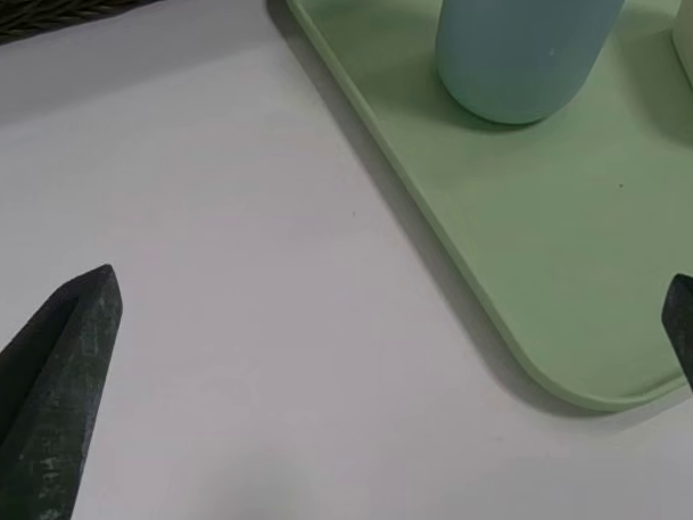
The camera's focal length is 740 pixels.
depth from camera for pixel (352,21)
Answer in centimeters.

35.6

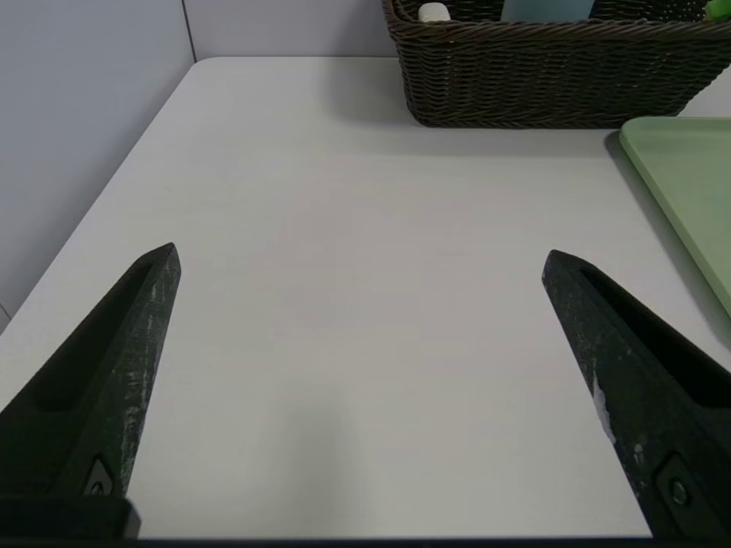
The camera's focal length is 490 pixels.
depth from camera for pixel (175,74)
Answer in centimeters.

53.8

